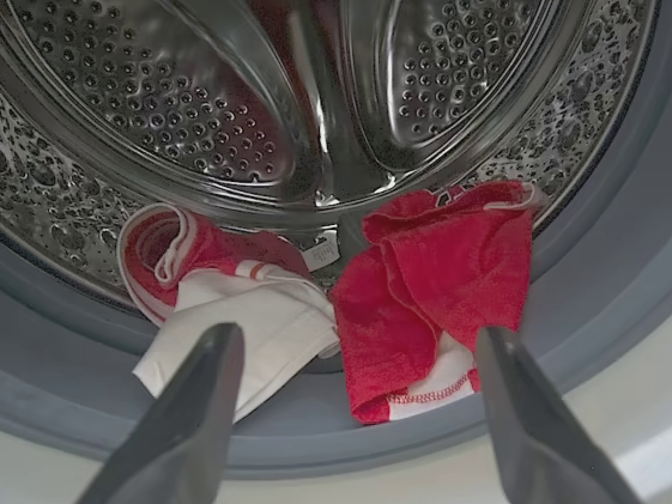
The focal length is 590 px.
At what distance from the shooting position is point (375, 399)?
244 millimetres

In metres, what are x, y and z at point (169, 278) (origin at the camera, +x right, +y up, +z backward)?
(-0.079, -0.014, -0.280)

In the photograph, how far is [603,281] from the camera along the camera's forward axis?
0.21 m

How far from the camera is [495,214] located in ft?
0.90

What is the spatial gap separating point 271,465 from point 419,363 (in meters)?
0.07

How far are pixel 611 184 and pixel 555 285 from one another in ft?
0.15

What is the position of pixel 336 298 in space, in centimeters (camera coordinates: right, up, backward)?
(0.0, -2.4, -28.4)

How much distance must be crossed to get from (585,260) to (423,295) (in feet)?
0.23

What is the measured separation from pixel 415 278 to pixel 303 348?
60 millimetres

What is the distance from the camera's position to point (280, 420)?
0.797 ft

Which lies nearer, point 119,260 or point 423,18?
point 119,260

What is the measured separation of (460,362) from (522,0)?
32.8 centimetres

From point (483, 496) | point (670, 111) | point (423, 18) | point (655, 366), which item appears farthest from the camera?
point (423, 18)

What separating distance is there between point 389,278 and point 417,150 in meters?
0.26

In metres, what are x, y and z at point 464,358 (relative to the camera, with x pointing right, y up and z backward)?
(0.055, -0.046, -0.243)

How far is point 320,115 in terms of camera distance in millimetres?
488

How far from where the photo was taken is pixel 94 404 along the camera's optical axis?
222 mm

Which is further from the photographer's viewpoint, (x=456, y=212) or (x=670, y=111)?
(x=456, y=212)

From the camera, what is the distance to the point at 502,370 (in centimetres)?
8.5

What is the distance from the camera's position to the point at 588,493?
63 millimetres

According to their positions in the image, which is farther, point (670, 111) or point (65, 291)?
point (65, 291)

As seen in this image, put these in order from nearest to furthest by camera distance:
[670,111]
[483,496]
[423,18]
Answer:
[670,111] → [483,496] → [423,18]

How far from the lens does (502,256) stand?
0.854 ft
